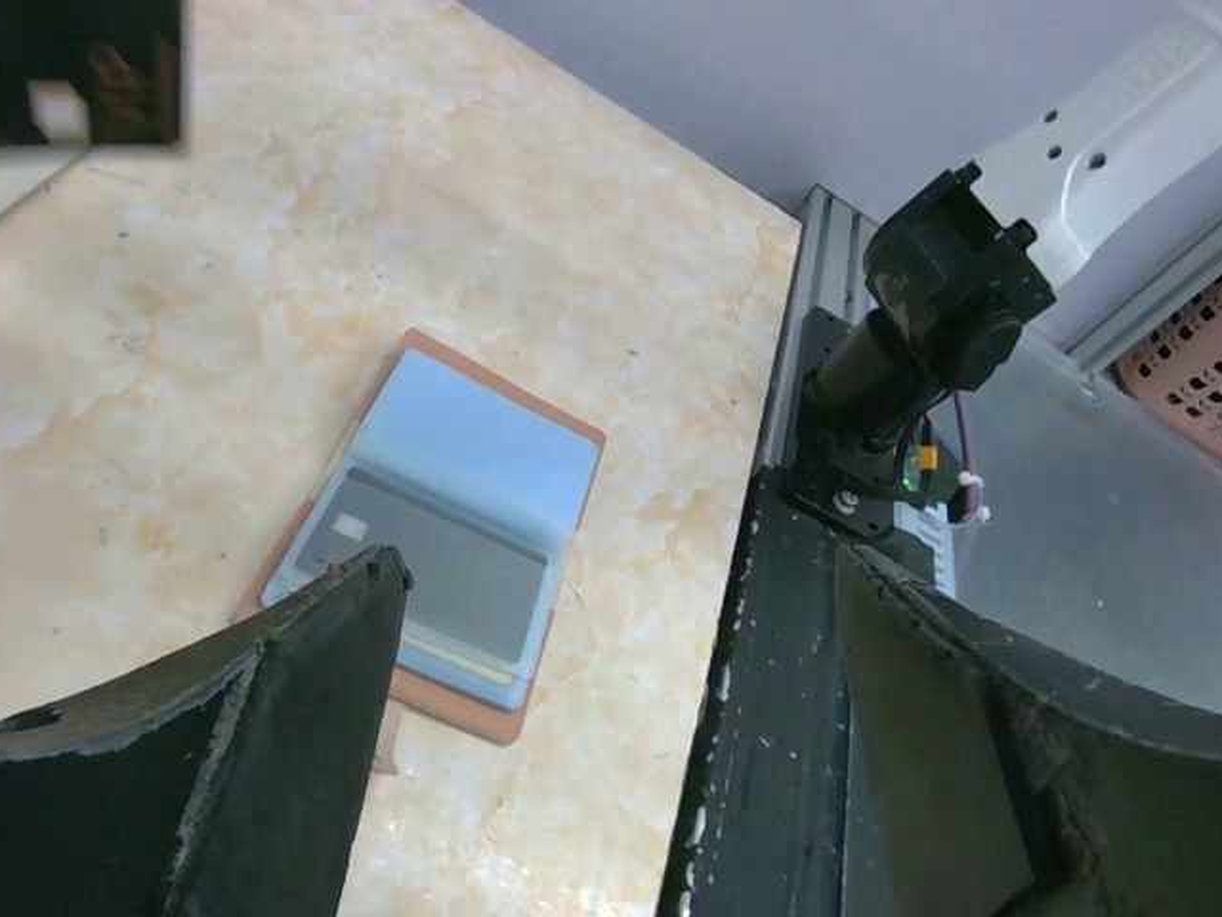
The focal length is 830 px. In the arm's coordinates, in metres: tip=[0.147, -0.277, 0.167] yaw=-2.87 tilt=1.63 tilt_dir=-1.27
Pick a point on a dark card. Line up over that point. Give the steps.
Dark card: pixel (33, 71)
Spot straight below the gripper: (412, 845)
Error right in the picture: about -0.133 m
Error up in the picture: about 0.086 m
Picture right, in the arm's axes = (cos(yaw), sin(yaw)) = (cos(-2.87), sin(-2.87)) = (-0.963, -0.268)
Picture up, in the arm's axes = (-sin(yaw), cos(yaw)) = (0.268, -0.963)
Move = error right * picture right + error up * picture up = -0.133 * (-0.963, -0.268) + 0.086 * (0.268, -0.963) = (0.151, -0.047) m
New position = tip + move = (0.147, -0.277) + (0.151, -0.047) = (0.298, -0.324) m
Distance to move = sqrt(0.151^2 + (-0.047)^2) = 0.158 m
Lined up already (within 0.02 m)? 0.158 >= 0.02, so no
